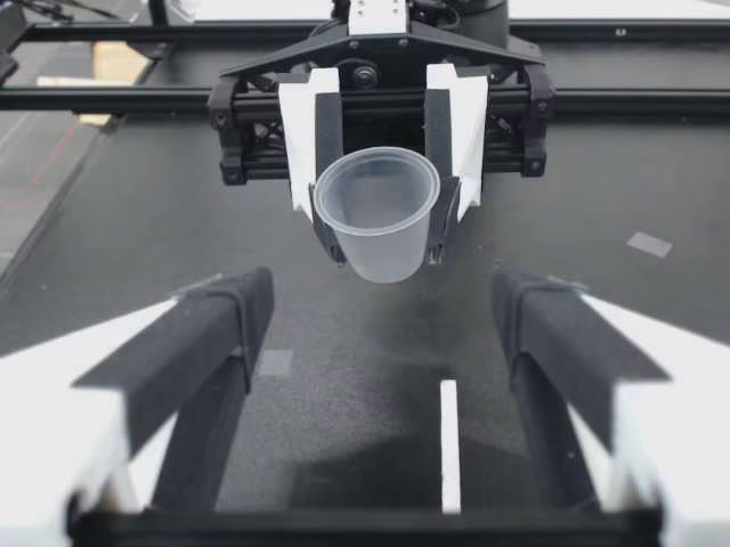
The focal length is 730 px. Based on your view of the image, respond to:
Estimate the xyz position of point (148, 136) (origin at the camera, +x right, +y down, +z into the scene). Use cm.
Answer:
(-20.6, -14.4, 70.5)

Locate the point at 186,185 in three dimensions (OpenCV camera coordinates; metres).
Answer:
(-0.152, -0.086, 0.632)

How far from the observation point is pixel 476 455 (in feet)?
1.314

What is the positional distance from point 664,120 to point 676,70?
12.9cm

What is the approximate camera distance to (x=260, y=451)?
40.7 cm

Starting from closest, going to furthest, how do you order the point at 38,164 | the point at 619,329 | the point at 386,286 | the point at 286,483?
the point at 619,329 < the point at 286,483 < the point at 386,286 < the point at 38,164

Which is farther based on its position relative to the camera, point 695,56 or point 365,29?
point 695,56

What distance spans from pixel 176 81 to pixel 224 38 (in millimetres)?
121

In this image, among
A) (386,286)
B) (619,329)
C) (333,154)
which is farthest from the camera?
(386,286)

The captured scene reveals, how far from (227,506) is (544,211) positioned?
1.141 feet

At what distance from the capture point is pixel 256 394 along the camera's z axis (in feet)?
1.443

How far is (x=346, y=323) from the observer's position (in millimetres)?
488

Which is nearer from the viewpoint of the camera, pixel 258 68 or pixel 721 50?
pixel 258 68

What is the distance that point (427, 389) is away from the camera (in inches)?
17.30

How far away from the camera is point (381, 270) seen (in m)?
0.260

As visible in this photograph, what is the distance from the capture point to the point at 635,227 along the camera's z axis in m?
0.565

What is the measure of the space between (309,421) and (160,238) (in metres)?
0.227

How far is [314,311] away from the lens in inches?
19.59

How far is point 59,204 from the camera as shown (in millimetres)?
615

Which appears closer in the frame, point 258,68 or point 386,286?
point 258,68

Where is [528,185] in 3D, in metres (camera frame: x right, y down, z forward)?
(0.142, -0.084, 0.618)

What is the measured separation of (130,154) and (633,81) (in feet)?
1.713
